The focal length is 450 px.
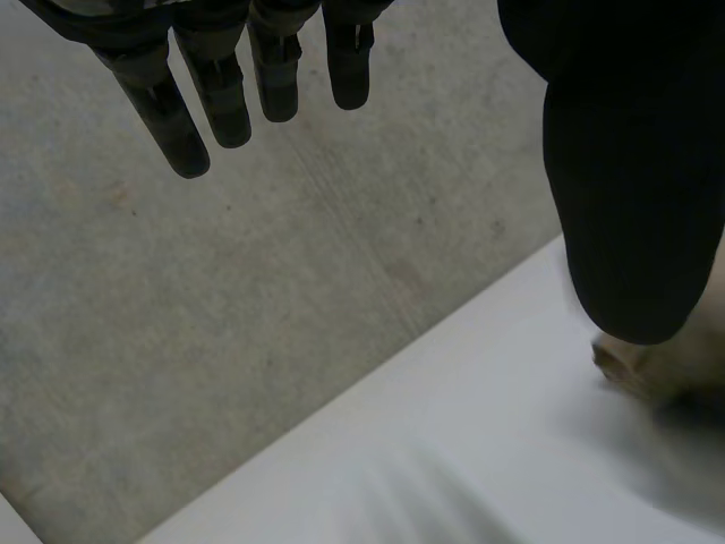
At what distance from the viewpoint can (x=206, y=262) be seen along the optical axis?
609mm

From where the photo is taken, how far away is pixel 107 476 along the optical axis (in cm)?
57.6

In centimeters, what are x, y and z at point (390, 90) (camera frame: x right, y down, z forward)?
(4.1, -28.3, 67.5)

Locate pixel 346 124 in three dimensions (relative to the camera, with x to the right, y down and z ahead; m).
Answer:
(-0.026, -0.225, 0.658)

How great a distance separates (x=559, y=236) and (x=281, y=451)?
552mm

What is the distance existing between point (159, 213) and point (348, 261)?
0.876 ft

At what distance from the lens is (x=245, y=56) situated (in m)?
0.624

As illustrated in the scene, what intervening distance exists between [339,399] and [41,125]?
535mm

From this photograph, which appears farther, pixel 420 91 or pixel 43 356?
pixel 420 91

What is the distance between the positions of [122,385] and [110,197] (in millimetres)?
248

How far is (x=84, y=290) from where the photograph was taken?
1.878 feet

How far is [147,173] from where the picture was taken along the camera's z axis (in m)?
0.592

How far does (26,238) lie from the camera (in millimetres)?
557

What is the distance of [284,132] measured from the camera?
0.636 m

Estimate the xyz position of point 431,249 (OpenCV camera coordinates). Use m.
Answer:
(0.104, -0.040, 0.689)

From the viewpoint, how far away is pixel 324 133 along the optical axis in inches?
25.60

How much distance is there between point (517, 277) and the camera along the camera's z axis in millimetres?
683

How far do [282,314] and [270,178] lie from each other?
194mm

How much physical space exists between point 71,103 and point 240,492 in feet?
1.783

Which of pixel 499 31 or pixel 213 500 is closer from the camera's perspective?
pixel 213 500
